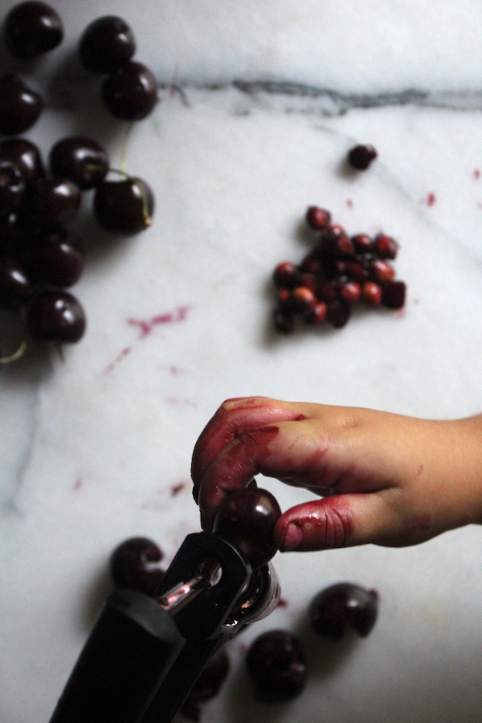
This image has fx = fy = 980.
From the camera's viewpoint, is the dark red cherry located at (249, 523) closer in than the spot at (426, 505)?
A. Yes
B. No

A

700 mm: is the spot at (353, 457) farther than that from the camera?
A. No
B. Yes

A

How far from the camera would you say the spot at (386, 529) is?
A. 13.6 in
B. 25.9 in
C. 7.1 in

A

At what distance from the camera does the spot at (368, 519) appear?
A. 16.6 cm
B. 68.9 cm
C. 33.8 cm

C

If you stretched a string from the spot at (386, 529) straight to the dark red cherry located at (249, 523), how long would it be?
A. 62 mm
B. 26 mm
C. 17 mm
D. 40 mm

A

